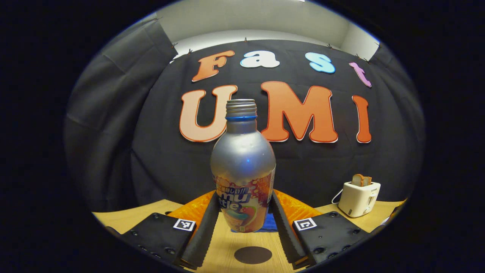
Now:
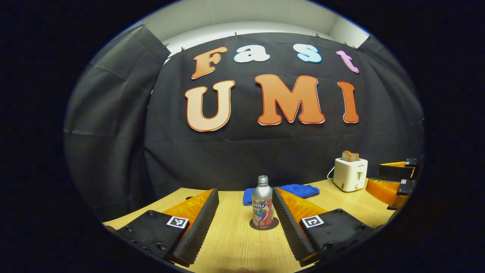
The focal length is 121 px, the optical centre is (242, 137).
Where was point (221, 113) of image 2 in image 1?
[218, 122]
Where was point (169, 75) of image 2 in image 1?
[170, 76]
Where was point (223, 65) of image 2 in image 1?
[227, 68]
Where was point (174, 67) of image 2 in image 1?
[178, 68]
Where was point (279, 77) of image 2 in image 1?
[289, 86]
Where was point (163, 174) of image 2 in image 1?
[147, 181]
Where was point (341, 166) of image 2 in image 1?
[351, 190]
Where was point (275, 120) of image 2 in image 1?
[281, 136]
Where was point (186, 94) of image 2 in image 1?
[183, 97]
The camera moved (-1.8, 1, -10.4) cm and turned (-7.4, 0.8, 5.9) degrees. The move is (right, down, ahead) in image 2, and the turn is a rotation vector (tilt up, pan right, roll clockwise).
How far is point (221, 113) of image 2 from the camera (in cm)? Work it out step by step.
In image 1: (218, 122)
Lens distortion: too large to triangulate
Depth ≈ 62.6 cm
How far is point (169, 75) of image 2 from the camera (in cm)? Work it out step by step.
In image 1: (170, 76)
Lens distortion: too large to triangulate
Depth ≈ 70.4 cm
